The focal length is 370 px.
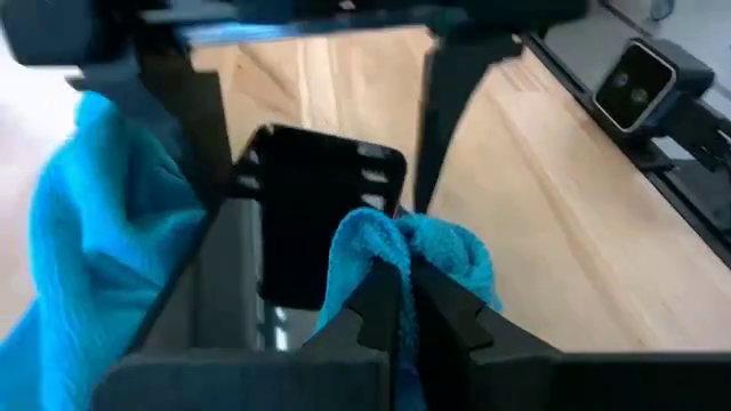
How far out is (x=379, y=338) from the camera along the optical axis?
0.061m

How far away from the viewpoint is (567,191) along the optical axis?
0.742ft

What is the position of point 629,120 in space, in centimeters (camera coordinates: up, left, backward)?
(6.2, -18.3, -25.6)

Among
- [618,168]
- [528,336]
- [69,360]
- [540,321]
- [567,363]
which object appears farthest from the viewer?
[618,168]

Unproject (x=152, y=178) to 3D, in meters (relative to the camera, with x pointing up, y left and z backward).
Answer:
(0.013, 0.092, -0.157)

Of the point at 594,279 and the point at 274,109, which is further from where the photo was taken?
the point at 274,109

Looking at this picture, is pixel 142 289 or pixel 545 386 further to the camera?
pixel 142 289

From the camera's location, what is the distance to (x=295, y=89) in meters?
0.273

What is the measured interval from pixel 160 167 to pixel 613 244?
9.08 inches

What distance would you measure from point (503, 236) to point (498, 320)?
0.138m

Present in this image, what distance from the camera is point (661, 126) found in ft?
0.803

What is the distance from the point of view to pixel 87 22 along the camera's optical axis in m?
0.114

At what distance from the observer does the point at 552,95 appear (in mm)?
305

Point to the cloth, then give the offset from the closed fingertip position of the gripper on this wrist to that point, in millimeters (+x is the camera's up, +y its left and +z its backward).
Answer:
[428,247], offset (9, -6, 11)

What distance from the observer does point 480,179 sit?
0.227m

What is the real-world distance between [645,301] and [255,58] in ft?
1.006

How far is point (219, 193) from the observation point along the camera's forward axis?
17.2 cm

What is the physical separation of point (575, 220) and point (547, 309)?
0.219ft
